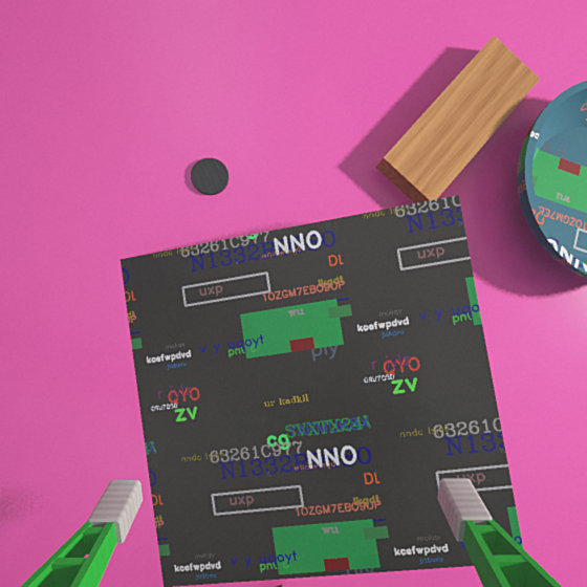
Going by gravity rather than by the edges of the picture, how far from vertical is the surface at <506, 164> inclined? 90°.
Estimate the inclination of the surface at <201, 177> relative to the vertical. 90°.
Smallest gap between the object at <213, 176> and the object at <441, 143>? 74 mm.
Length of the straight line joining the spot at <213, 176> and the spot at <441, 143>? 113 mm.
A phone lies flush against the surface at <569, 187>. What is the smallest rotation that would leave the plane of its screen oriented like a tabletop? 0°.
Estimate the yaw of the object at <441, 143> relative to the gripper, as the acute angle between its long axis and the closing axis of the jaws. 48°.
